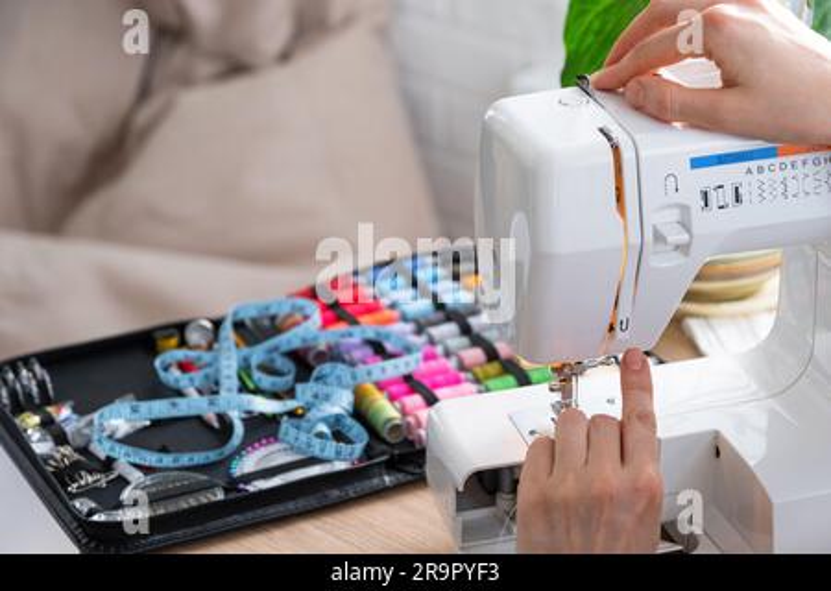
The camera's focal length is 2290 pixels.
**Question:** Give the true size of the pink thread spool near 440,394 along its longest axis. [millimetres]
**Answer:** Around 48 mm, longest side.

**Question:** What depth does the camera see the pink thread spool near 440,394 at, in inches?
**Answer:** The pink thread spool near 440,394 sits about 54 in away.

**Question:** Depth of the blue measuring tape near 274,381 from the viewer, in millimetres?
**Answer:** 1393 mm, roughly.

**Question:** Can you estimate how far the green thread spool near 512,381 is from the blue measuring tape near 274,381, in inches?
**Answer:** Looks like 6 in.

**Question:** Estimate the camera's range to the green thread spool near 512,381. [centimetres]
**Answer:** The camera is 138 cm from the green thread spool near 512,381.

